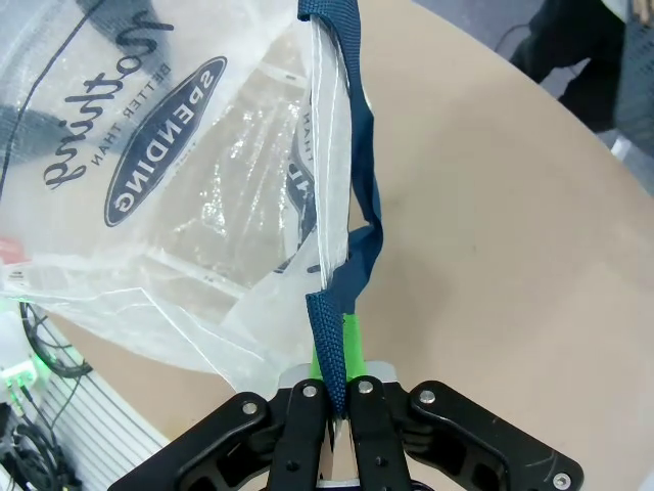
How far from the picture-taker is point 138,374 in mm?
389

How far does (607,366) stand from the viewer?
0.328 m

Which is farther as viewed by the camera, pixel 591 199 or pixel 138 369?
pixel 138 369

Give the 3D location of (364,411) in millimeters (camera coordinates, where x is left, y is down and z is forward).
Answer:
(-10, 43, 93)

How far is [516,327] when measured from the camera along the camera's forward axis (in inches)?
13.49

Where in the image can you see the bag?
(185,205)

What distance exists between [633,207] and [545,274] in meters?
0.144

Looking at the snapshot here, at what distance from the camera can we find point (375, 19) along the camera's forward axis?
337mm

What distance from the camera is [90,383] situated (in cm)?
56.1

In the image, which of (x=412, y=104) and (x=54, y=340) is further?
(x=54, y=340)

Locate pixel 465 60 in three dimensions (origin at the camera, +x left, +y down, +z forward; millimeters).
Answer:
(-142, -199, 330)

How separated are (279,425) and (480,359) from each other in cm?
31.2

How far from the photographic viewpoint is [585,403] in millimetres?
333

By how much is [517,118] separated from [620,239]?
18.0cm

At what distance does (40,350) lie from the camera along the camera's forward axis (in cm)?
56.1

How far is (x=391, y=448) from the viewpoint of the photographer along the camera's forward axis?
3.06 inches

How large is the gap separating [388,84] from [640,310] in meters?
0.386

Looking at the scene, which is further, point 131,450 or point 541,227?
point 131,450
